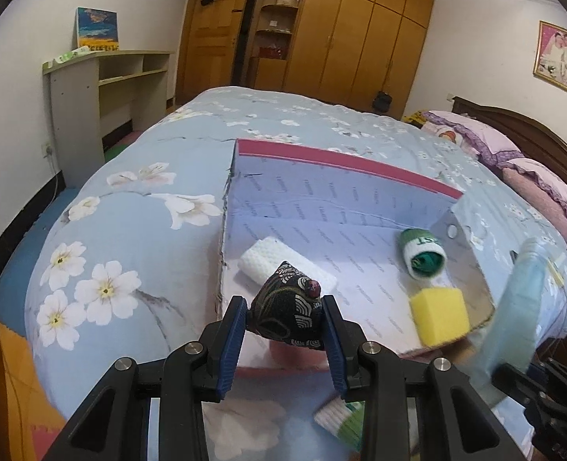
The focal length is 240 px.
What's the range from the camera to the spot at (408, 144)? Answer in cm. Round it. approximately 86 cm
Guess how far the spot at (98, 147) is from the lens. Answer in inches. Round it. approximately 36 in
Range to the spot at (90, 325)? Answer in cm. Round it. approximately 14 cm
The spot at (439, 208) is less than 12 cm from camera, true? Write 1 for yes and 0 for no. 0
